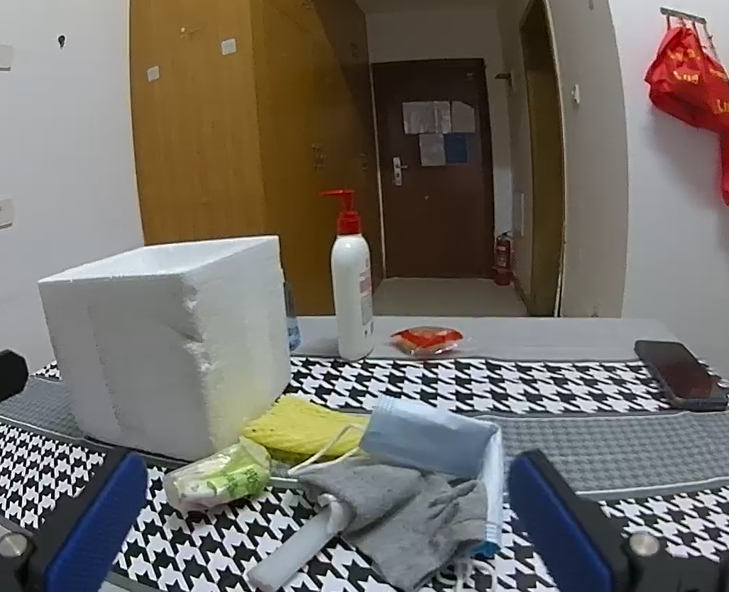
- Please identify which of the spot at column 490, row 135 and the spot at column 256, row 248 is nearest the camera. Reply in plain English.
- The nearer to the camera, of the spot at column 490, row 135 and the spot at column 256, row 248, is the spot at column 256, row 248.
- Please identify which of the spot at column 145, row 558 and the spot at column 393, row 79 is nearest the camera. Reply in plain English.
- The nearer to the camera, of the spot at column 145, row 558 and the spot at column 393, row 79, is the spot at column 145, row 558.
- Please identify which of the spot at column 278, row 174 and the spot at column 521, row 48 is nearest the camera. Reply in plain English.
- The nearer to the camera, of the spot at column 278, row 174 and the spot at column 521, row 48, is the spot at column 278, row 174.
